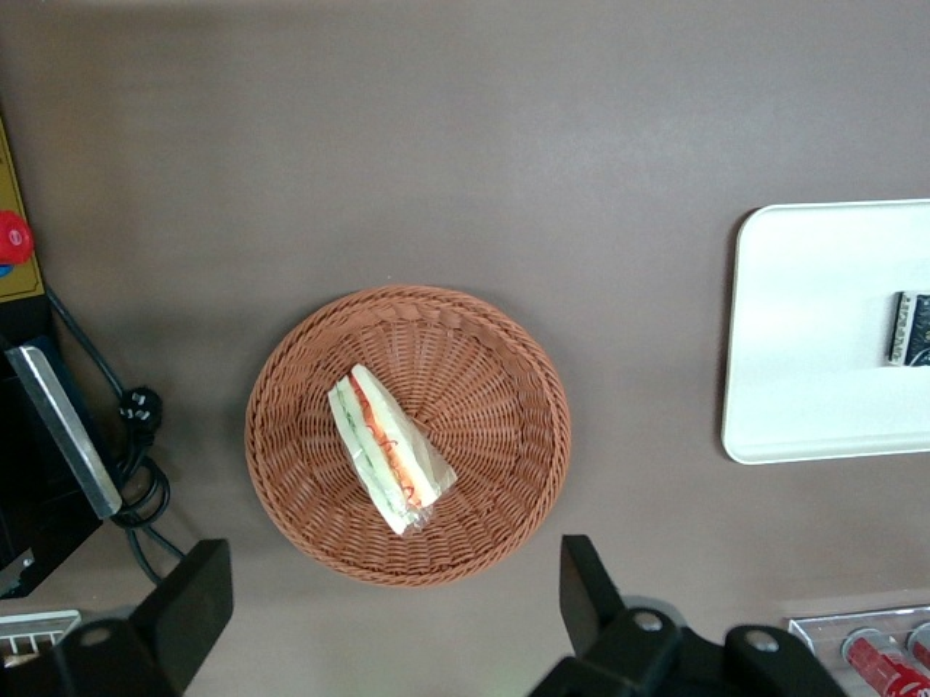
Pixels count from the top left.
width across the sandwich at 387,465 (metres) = 0.061
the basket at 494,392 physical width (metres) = 0.289
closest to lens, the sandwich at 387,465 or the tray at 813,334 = sandwich
